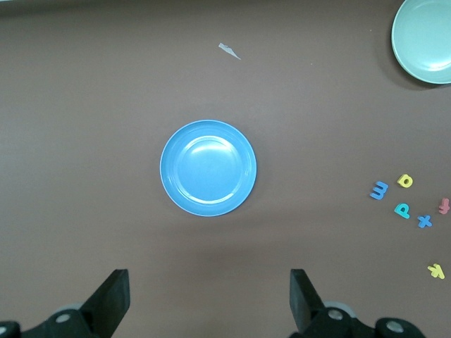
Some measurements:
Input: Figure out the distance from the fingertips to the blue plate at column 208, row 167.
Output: Approximately 418 mm
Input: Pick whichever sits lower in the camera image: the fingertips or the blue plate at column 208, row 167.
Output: The fingertips
